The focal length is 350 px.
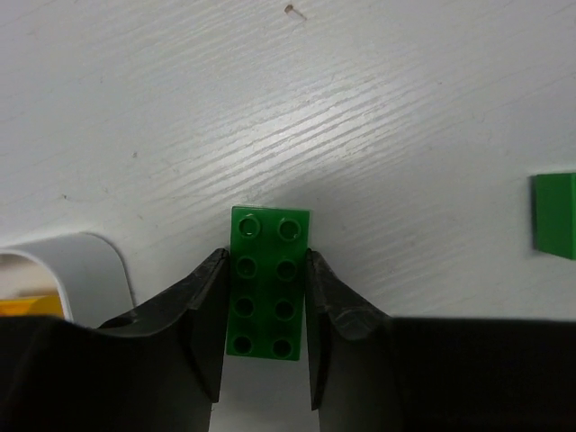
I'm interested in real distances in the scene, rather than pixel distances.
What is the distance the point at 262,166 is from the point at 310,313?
63mm

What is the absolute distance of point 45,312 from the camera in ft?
0.427

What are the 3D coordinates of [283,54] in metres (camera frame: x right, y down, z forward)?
(0.001, -0.067, 0.142)

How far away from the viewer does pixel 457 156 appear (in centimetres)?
14.3

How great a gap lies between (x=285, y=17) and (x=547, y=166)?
0.122 metres

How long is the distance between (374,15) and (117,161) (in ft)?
0.397

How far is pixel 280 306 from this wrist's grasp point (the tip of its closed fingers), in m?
0.020

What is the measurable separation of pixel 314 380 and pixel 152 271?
3.37 inches

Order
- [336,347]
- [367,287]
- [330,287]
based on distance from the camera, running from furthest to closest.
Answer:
[367,287] > [330,287] > [336,347]

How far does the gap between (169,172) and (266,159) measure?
0.136 ft

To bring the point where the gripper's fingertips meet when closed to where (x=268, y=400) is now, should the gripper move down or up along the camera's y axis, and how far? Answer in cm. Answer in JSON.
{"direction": "down", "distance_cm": 6.5}

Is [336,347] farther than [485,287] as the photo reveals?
No

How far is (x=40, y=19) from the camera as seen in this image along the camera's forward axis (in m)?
0.144

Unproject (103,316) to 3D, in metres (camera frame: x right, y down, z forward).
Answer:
(-0.066, 0.036, 0.130)

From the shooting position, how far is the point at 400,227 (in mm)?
147

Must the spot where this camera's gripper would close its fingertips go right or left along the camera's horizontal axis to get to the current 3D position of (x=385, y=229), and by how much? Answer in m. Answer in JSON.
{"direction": "right", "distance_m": 0.049}

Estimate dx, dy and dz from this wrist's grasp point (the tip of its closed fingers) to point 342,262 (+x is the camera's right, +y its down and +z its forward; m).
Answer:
(0.031, 0.001, 0.000)

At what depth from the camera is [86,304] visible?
0.122m

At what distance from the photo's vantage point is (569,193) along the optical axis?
12.6cm

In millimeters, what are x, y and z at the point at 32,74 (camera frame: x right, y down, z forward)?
(-104, -61, 147)

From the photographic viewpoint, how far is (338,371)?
6.3cm

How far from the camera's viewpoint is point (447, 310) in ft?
0.492

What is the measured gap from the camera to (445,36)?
0.139 m

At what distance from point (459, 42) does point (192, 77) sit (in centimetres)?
10.8

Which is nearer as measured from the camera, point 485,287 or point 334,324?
point 334,324

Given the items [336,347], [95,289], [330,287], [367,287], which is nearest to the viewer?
[336,347]
